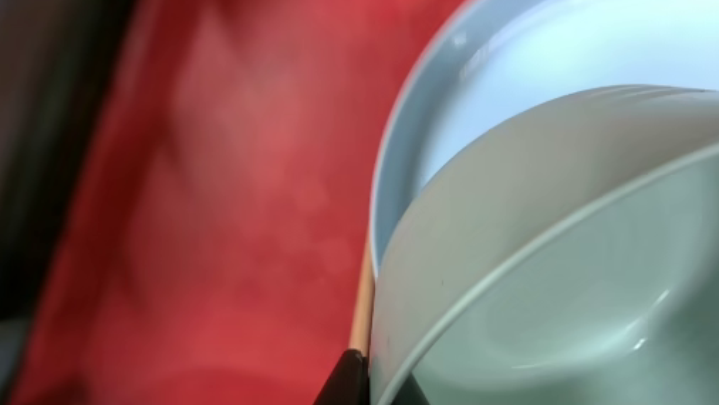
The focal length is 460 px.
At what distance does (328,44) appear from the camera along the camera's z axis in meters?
0.171

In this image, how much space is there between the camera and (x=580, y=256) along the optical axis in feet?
0.423

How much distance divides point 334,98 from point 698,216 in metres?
0.119

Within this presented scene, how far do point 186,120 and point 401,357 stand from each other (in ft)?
0.467

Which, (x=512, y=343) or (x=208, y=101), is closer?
(x=512, y=343)

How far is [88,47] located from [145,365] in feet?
0.407

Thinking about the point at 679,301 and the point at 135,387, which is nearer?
the point at 679,301

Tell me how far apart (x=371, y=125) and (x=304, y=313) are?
0.075 meters

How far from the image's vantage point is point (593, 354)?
135 millimetres

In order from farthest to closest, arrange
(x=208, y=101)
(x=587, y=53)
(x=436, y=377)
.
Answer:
(x=208, y=101)
(x=587, y=53)
(x=436, y=377)

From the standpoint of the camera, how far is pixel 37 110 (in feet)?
0.525

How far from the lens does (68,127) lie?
172 millimetres

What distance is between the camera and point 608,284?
12.9cm

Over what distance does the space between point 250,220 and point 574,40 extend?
133 mm

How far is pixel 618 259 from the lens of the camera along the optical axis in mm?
127

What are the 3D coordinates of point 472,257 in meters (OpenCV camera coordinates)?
(0.018, 0.009, 0.075)

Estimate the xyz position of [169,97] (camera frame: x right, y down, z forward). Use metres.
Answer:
(-0.073, -0.041, 0.180)

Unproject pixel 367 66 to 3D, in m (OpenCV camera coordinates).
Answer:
(0.003, -0.050, 0.169)

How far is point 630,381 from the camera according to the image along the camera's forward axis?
0.131 m

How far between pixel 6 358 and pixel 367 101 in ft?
0.590

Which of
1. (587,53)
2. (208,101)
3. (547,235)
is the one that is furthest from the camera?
(208,101)

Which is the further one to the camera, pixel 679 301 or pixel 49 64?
pixel 49 64

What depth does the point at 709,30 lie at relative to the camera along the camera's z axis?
0.477 ft
